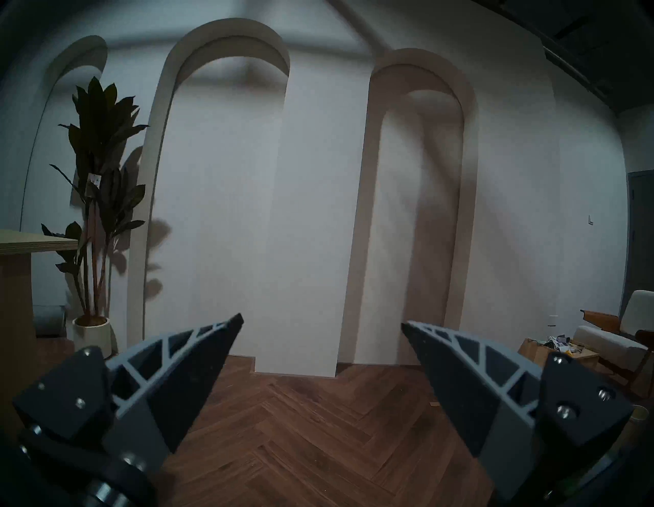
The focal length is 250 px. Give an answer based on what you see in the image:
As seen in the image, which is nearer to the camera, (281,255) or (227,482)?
(227,482)

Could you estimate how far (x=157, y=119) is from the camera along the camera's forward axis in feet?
4.543

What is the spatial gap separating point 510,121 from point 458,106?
0.396 m

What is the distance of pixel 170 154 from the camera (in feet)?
4.938

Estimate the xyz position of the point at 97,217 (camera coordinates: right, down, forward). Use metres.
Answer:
(-1.252, -0.200, 1.194)

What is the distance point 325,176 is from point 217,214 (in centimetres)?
72.6

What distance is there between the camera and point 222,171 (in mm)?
1545

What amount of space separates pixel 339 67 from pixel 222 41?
0.884 metres

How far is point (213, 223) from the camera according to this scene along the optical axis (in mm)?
1554

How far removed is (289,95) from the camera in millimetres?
1392

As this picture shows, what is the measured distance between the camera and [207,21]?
129.8 centimetres

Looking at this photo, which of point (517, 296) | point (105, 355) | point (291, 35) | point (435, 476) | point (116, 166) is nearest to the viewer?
point (435, 476)

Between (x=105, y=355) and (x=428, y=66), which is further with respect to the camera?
(x=428, y=66)

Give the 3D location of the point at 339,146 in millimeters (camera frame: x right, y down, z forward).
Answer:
(95, -631, 1435)

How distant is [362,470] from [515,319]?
150.7 centimetres

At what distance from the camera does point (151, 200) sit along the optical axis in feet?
4.889

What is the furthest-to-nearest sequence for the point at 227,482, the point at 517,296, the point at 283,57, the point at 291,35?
the point at 517,296, the point at 283,57, the point at 291,35, the point at 227,482

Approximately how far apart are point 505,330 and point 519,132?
1.430 m

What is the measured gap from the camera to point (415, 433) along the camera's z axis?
101.5 cm

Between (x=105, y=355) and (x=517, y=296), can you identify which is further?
(x=517, y=296)

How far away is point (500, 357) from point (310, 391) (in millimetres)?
1416

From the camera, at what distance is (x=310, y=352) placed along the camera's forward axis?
146.2 centimetres

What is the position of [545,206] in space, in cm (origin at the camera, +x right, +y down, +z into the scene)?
(164.8, -35.1, 161.1)
